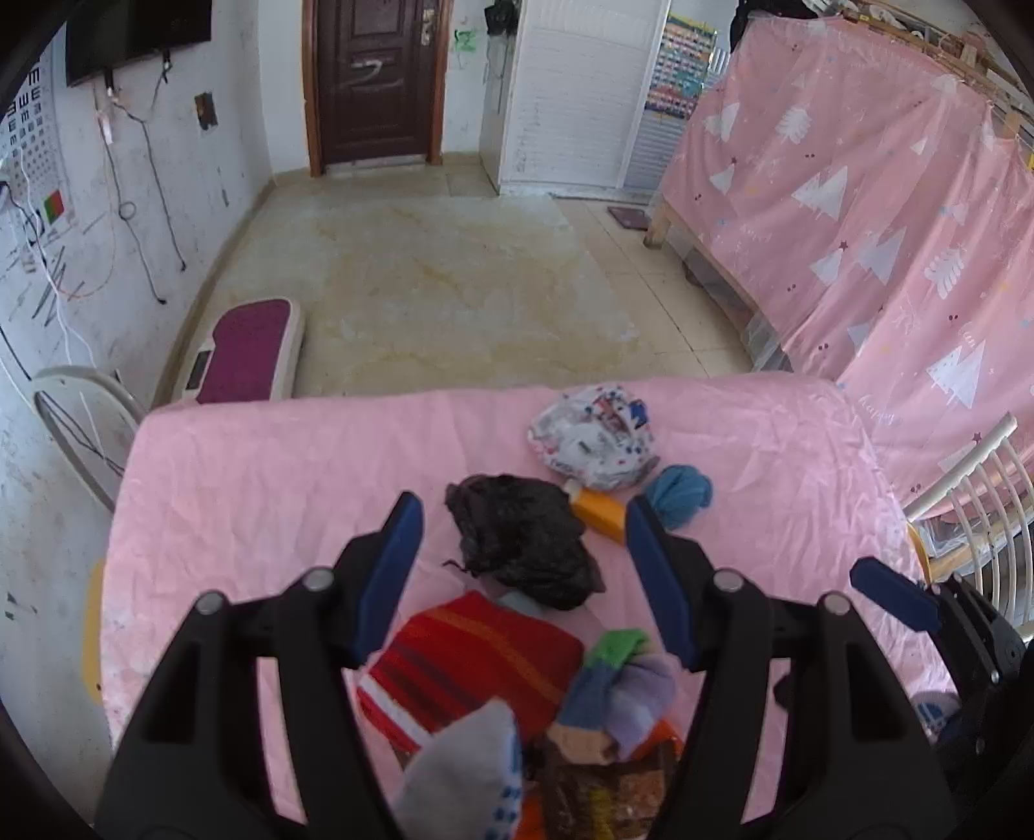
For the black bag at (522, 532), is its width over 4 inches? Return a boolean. false
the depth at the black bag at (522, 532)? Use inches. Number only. 5.8
